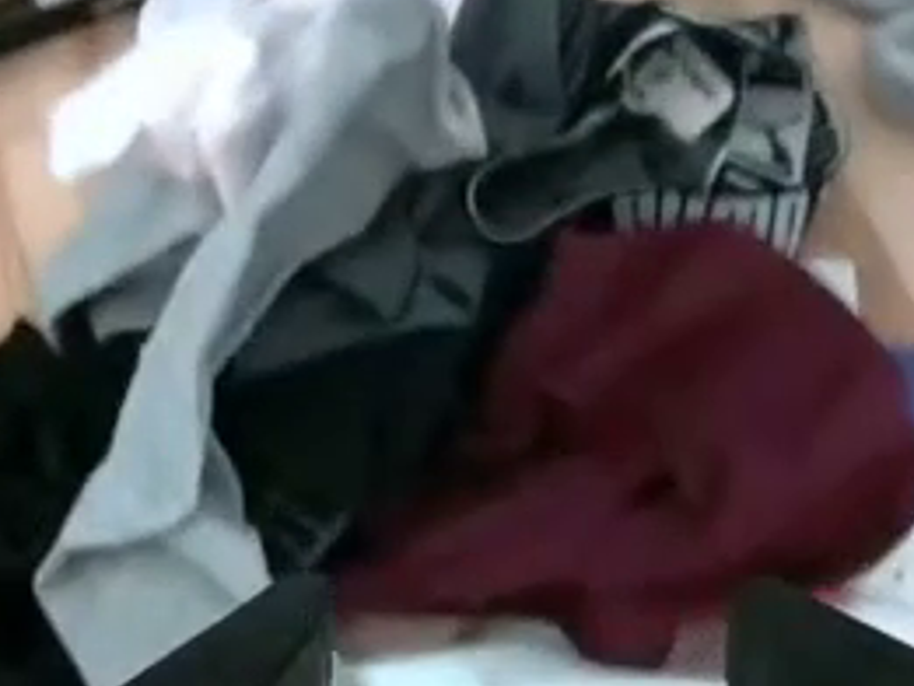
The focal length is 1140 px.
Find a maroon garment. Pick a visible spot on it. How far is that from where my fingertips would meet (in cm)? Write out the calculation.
Where the fingertips would meet: pixel (536, 621), depth ≈ 11.0 cm
Maroon garment: pixel (688, 460), depth ≈ 32.1 cm
Ahead = object depth - fingertip depth = 32.1 - 11.0 = 21.1 cm
Right of the fingertips ≈ 6.2 cm
Down from the fingertips ≈ -0.9 cm
Total distance = √(ahead² + right² + down²) = √(21.1² + 6.2² + (-0.9)²) = 22.0 cm
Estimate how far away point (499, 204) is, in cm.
37.7
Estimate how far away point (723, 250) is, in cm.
34.2
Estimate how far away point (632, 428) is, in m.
0.345
